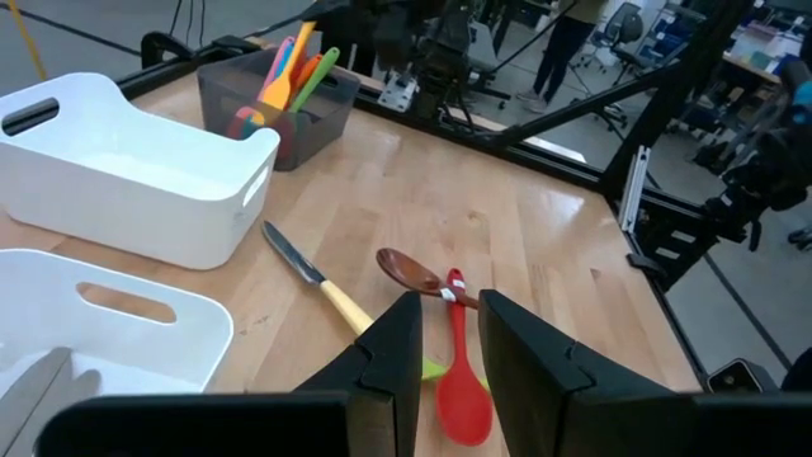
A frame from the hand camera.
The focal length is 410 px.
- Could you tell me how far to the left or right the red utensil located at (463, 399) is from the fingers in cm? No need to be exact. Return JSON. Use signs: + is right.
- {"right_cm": 3}
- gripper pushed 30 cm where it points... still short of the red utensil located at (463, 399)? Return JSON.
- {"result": false}
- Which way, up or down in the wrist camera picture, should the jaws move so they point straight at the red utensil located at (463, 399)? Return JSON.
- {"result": "down"}
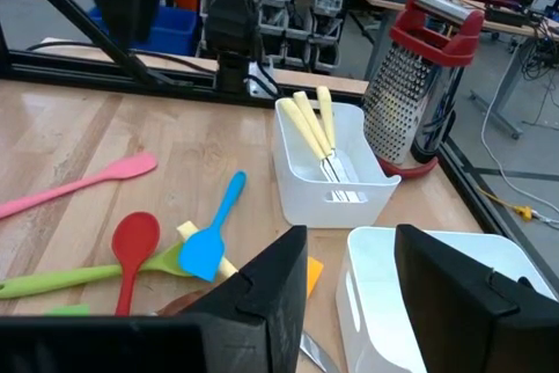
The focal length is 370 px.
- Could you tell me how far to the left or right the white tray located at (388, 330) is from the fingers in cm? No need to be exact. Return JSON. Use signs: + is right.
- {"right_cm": 6}
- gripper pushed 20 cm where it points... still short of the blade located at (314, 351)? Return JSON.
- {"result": false}
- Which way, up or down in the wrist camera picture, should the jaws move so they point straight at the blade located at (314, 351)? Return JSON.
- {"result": "down"}
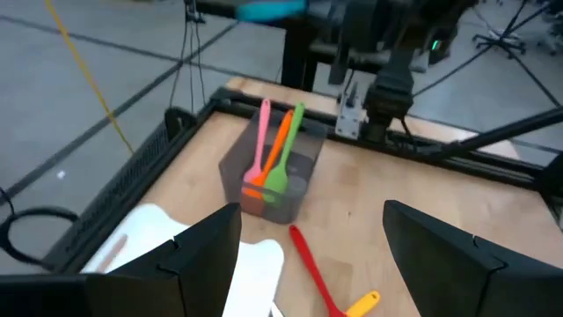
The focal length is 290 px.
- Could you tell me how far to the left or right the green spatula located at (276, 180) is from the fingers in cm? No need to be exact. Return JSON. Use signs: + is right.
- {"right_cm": -2}
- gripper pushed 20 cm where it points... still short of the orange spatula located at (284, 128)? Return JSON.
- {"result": true}
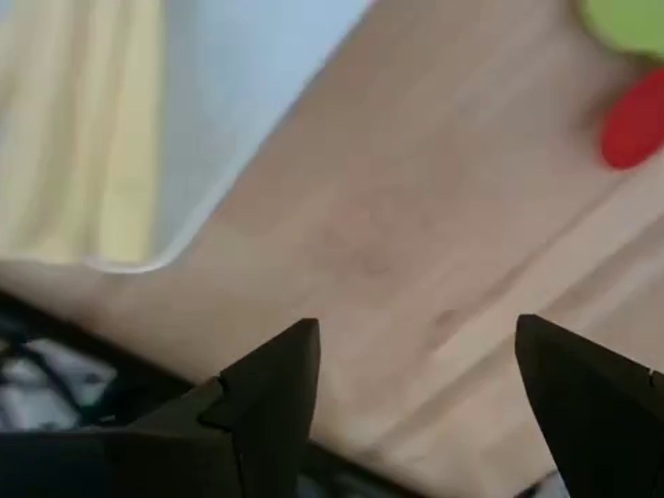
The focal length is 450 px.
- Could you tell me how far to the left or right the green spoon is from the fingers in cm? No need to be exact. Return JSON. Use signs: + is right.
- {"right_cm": 13}
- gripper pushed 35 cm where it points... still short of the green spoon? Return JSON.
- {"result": false}
